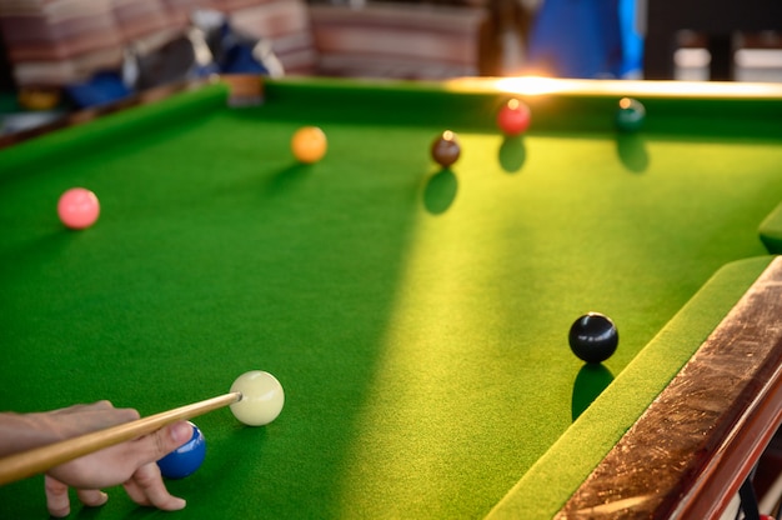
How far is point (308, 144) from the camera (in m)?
2.596
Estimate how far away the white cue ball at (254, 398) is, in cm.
128.7
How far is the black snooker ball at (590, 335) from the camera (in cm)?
139.5
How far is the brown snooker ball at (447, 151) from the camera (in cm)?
246.9
